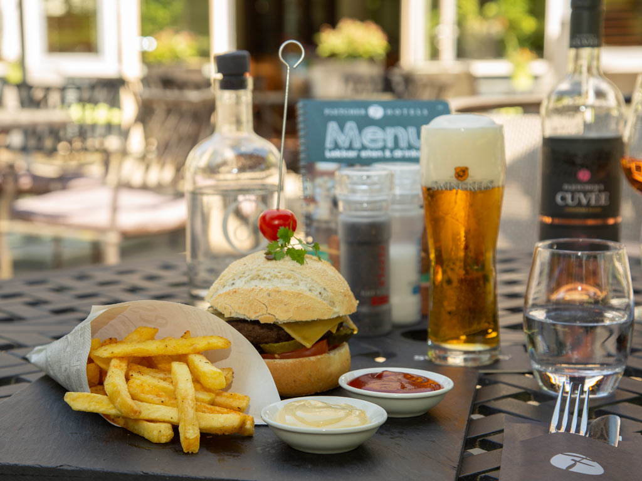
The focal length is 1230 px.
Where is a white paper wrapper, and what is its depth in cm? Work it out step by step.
Position in the image: (167, 325)
Opposite edges: (29, 352), (262, 358)
Span in pixels = √((262 - 29)² + (358 - 352)²) = 233 px
Actual span ≈ 15.6 cm
Depth = focal length × actual span / span in pixels = 1230 × 15.6 / 233 = 82.4 cm
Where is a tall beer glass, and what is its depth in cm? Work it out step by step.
Position in the image: (463, 235)
Opposite edges: (463, 114), (463, 364)
Span in pixels = 364 - 114 = 250 px
Actual span ≈ 18.3 cm
Depth = focal length × actual span / span in pixels = 1230 × 18.3 / 250 = 90.0 cm
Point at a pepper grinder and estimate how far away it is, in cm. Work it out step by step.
Position in the image: (367, 243)
Opposite edges: (360, 166), (373, 335)
Span in pixels = √((373 - 360)² + (335 - 166)²) = 169 px
Actual span ≈ 13.1 cm
Depth = focal length × actual span / span in pixels = 1230 × 13.1 / 169 = 95.3 cm
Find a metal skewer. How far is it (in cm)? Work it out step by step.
Position in the image: (286, 110)
Opposite edges: (276, 209), (292, 40)
Span in pixels = √((292 - 276)² + (209 - 40)²) = 170 px
Actual span ≈ 12.6 cm
Depth = focal length × actual span / span in pixels = 1230 × 12.6 / 170 = 91.2 cm
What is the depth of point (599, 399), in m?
0.819
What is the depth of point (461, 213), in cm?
89.0
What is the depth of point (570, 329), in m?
0.811
